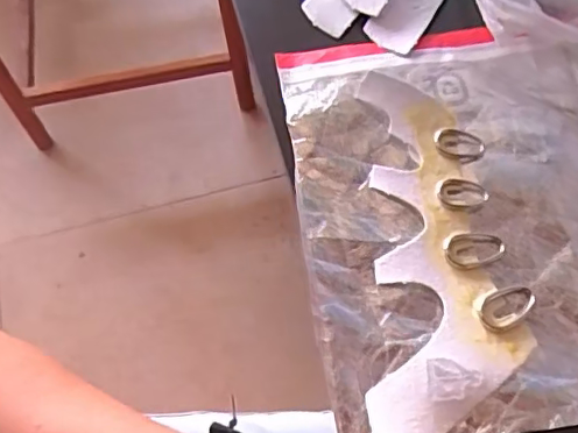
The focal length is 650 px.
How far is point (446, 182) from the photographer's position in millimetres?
363

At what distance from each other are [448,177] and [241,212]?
85.4cm

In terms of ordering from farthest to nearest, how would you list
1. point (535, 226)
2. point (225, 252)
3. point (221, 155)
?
point (221, 155)
point (225, 252)
point (535, 226)

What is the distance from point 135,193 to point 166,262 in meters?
0.171

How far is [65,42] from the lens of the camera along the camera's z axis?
139.2 cm

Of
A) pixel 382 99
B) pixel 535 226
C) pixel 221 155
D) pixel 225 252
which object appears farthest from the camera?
pixel 221 155

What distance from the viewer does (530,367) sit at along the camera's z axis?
312 millimetres

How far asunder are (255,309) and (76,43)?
693 millimetres

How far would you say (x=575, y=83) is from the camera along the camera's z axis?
400mm

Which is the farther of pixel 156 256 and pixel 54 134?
pixel 54 134

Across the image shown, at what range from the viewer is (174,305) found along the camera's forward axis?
3.833ft

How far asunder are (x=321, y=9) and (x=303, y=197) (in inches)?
5.61

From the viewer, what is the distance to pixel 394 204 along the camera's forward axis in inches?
14.27

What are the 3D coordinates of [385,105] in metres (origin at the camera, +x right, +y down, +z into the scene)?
(0.057, -0.066, 0.385)

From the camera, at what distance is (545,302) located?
0.329m

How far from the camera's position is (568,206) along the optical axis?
13.87 inches

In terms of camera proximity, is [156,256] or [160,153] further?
[160,153]

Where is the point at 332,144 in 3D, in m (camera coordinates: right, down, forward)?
(0.026, -0.042, 0.383)

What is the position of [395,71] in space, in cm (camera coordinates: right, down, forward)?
(6.6, -8.9, 39.8)

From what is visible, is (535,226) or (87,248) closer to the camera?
(535,226)

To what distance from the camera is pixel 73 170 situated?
127.6 centimetres

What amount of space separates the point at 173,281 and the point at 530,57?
855 mm

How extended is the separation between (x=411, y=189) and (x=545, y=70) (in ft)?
0.420
